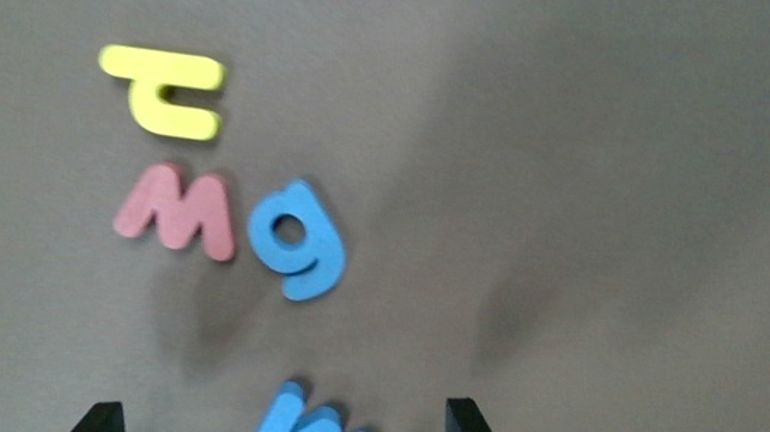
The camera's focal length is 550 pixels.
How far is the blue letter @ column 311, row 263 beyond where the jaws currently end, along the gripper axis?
6 mm
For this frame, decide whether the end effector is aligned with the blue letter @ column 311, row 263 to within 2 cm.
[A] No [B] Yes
[A] No
